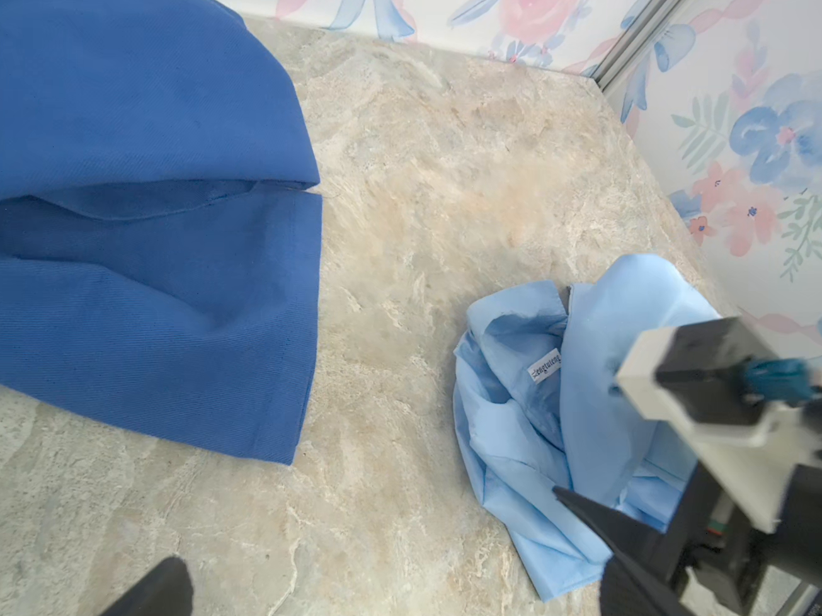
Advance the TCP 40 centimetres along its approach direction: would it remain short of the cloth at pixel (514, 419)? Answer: Nope.
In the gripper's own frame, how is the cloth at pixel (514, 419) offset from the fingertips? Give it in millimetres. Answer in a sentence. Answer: Measured from the fingertips in the end effector's frame, the cloth at pixel (514, 419) lies 94 millimetres to the right, 112 millimetres down and 200 millimetres forward.
